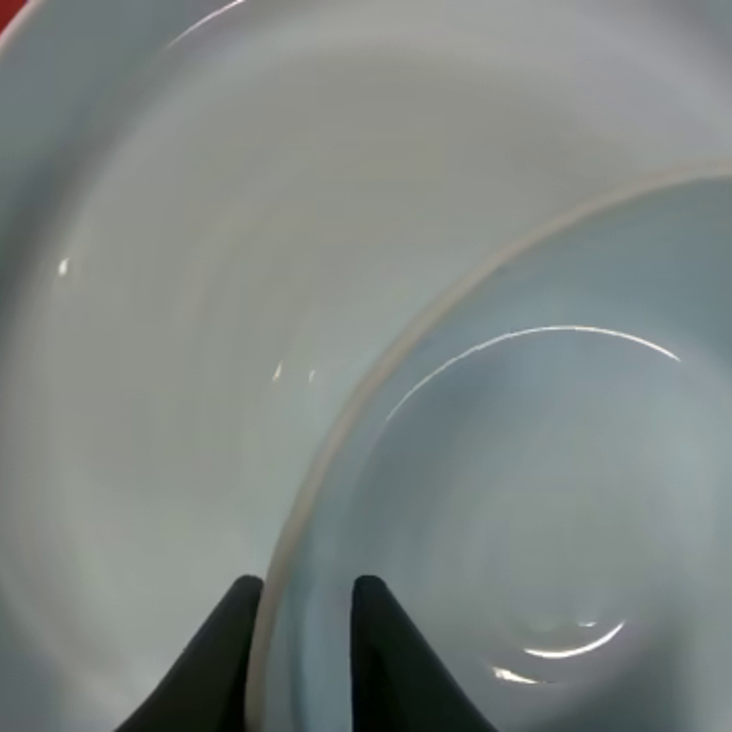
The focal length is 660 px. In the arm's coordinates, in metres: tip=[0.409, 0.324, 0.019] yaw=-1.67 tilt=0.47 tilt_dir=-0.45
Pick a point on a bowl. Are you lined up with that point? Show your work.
Bowl: pixel (637, 476)
Going straight down, the gripper lands at: (288, 566)
Gap right in the picture ≈ 0.066 m
Gap up in the picture ≈ 0.015 m
Picture right, in the arm's axes = (cos(yaw), sin(yaw)) = (cos(-1.67), sin(-1.67)) = (-0.099, -0.995)
Picture up, in the arm's axes = (-sin(yaw), cos(yaw)) = (0.995, -0.099)
Move = gap right × picture right + gap up × picture up = 0.066 × (-0.099, -0.995) + 0.015 × (0.995, -0.099) = (0.008, -0.067) m
Goal = tip + move = (0.409, 0.324) + (0.008, -0.067) = (0.417, 0.257) m
Distance to move = √(0.008² + (-0.067)²) = 0.067 m
Lined up (within 0.02 m)? 0.067 ≥ 0.02, so no
